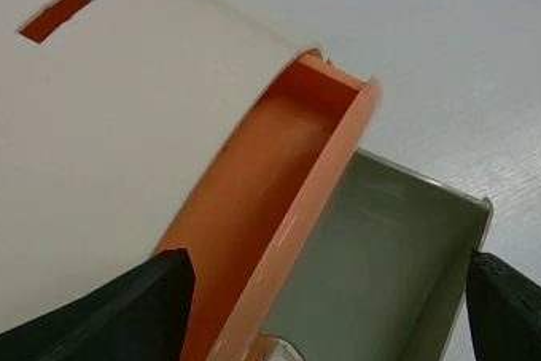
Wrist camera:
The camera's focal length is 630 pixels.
**Question:** Should the TCP slide left or right to align with the tipped bucket at (27, 124)?
**Answer:** Left, as far as I can tell.

**Question:** would 5 cm of forward travel leave the gripper short of the tipped bucket at (27, 124)
Write 1 for yes and 0 for no.
**Answer:** 0

